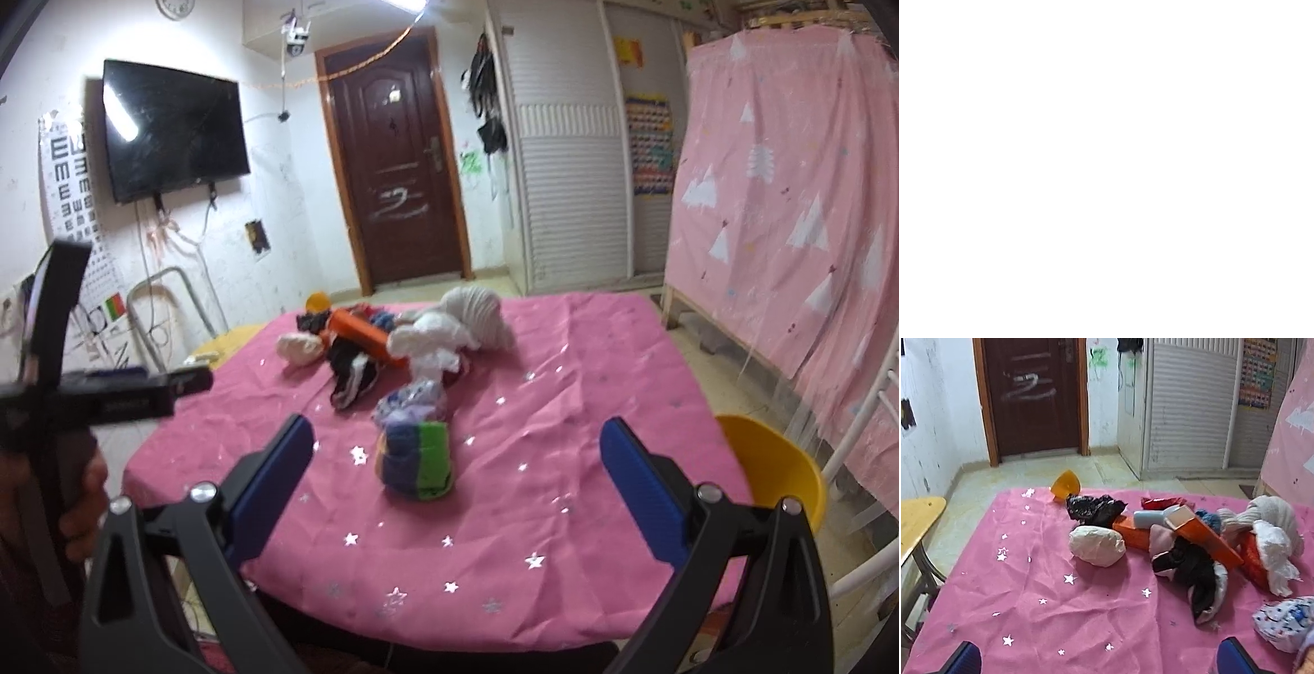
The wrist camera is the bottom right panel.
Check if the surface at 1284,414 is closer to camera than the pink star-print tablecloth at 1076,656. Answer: No
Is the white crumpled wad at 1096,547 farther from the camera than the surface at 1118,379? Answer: No
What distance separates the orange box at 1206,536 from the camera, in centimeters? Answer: 24.9
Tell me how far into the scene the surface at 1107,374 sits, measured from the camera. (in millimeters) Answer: 2290
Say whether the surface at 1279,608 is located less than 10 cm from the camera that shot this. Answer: No
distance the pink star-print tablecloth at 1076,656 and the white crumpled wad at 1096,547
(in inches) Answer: 4.1
